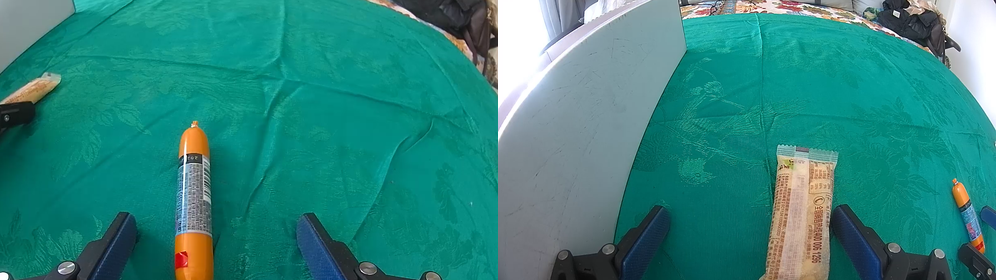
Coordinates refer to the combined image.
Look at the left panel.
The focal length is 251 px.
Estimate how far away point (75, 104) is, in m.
0.180
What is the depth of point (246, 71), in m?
0.199
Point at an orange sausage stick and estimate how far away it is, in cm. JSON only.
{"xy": [193, 207], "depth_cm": 10.8}
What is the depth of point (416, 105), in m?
0.178
